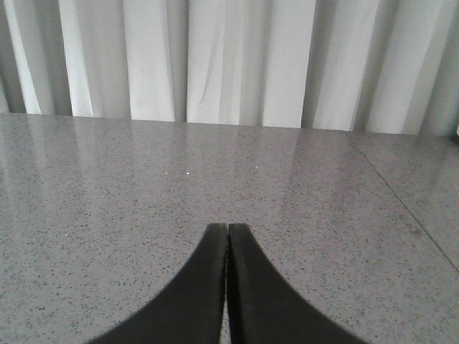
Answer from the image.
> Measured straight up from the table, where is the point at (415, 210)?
about 0 millimeters
